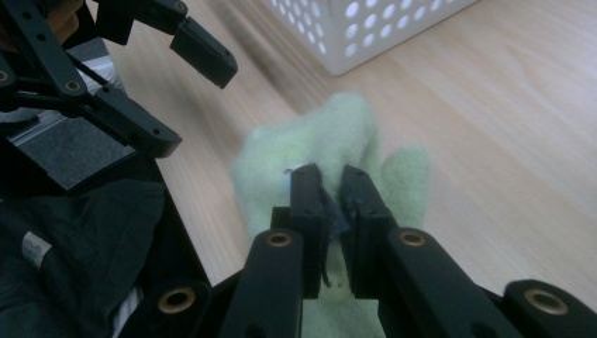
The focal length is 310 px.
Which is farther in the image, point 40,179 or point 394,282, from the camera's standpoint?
point 40,179

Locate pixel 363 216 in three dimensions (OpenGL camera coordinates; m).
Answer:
(0.015, -0.011, -0.072)

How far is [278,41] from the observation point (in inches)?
10.33

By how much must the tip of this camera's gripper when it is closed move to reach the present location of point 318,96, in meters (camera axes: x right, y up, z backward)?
(0.007, 0.060, -0.114)

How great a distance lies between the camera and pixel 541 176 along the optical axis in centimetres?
17.4

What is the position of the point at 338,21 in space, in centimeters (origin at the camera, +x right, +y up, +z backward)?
(2.5, 9.0, -18.6)

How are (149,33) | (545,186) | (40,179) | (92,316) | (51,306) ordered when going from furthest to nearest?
(40,179) > (149,33) > (92,316) > (51,306) > (545,186)

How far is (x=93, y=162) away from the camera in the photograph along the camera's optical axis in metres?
1.08

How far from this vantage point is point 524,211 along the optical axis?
0.547 ft

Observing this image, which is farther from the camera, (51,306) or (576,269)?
(51,306)

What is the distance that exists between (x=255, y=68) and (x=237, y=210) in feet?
0.40

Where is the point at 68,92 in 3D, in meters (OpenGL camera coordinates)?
(-0.096, 0.032, -0.127)

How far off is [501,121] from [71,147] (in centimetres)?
135.8

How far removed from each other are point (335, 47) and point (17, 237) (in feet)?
1.11

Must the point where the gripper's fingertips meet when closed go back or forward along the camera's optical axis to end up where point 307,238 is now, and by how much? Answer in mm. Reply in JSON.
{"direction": "back", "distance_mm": 38}

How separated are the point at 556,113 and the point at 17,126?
5.464 ft

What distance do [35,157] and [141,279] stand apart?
122.2 centimetres

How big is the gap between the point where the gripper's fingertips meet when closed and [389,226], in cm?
4.2

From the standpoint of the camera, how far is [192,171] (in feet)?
0.70

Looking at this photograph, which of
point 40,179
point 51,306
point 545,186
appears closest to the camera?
point 545,186

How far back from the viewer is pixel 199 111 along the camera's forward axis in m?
0.24

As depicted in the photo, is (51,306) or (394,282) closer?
(394,282)

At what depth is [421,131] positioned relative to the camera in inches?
7.86

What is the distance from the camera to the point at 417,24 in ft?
0.74

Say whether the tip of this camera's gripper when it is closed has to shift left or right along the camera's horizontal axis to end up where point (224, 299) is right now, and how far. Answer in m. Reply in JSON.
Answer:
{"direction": "left", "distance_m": 0.023}

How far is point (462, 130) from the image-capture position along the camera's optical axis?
0.20 meters

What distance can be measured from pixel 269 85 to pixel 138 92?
114 millimetres
